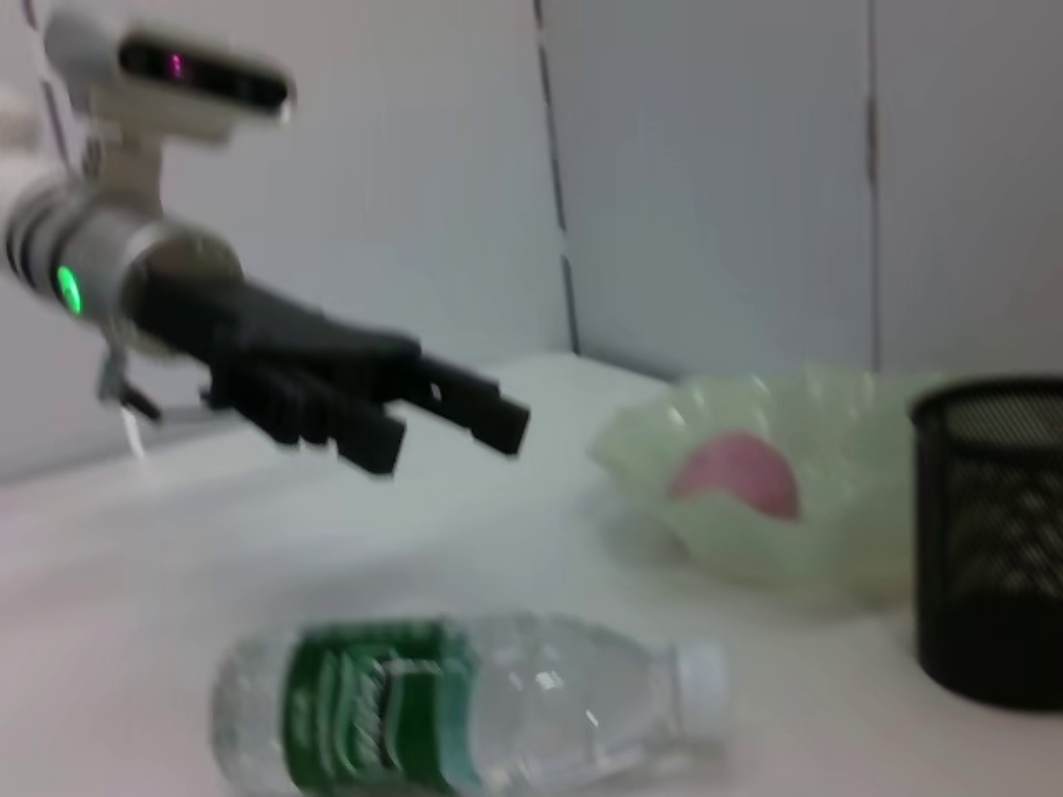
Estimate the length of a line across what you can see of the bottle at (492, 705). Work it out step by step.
Physical size ≈ 17.4 cm
Edges: (213, 705), (726, 705)
Apparent size = 726 - 213 = 513 px
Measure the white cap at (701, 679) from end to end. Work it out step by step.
Physical size ≈ 3.3 cm
Edges: (699, 644), (707, 745)
Apparent size = √((707 - 699)² + (745 - 644)²) = 101 px
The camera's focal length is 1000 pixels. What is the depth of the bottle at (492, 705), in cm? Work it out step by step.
Distance = focal length · physical size / apparent size = 1000 · 17.4 / 513 = 33.9 cm
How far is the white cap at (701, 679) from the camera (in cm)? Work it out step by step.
Distance = focal length · physical size / apparent size = 1000 · 3.3 / 101 = 32.7 cm
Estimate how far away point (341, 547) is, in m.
0.580
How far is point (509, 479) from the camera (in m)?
0.655
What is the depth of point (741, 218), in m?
0.692
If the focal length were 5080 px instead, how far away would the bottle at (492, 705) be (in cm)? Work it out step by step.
Distance = focal length · physical size / apparent size = 5080 · 17.4 / 513 = 172.3 cm
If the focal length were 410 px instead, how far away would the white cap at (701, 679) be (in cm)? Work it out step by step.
Distance = focal length · physical size / apparent size = 410 · 3.3 / 101 = 13.4 cm
